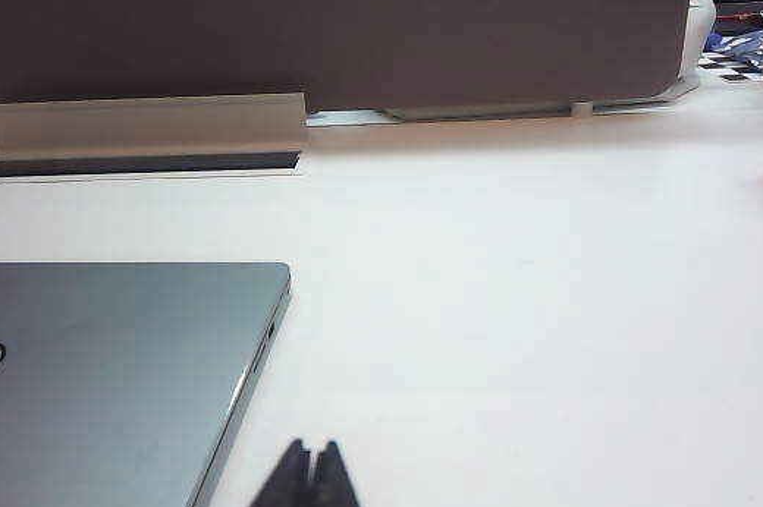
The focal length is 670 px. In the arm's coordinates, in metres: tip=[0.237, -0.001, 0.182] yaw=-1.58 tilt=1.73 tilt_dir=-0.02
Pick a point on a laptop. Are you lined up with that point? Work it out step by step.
Laptop: at (78, 393)
Going straight down, the gripper lands: below the image
Gap right in the image ≈ -0.159 m
Gap up in the image ≈ 0.209 m
Image right, in the arm's axes = (cos(yaw), sin(yaw)) = (cos(-1.58), sin(-1.58)) = (-0.009, -1.000)
Image up, in the arm's axes = (-sin(yaw), cos(yaw)) = (1.000, -0.009)
Move = gap right × image right + gap up × image up = -0.159 × (-0.009, -1.000) + 0.209 × (1.000, -0.009) = (0.210, 0.157) m
New position = tip + move = (0.237, -0.001) + (0.210, 0.157) = (0.447, 0.156) m
Distance to move = √(0.210² + 0.157²) = 0.262 m
Lined up (within 0.02 m)? 0.262 ≥ 0.02, so no
